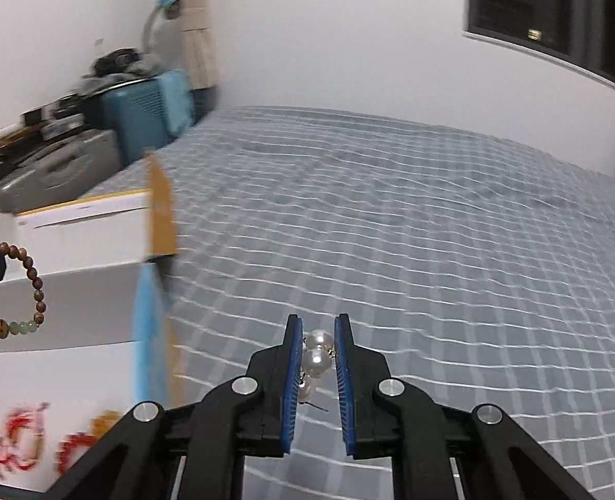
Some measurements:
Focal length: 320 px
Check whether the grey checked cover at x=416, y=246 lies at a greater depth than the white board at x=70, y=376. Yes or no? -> Yes.
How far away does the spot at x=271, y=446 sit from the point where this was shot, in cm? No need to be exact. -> 6 centimeters.
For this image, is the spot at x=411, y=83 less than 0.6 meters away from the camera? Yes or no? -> No.
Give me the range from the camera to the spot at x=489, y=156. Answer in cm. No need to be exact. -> 84 centimeters.
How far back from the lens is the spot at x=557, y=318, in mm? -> 390 millimeters.
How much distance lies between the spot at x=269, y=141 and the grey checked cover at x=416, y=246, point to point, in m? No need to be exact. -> 0.61 meters.
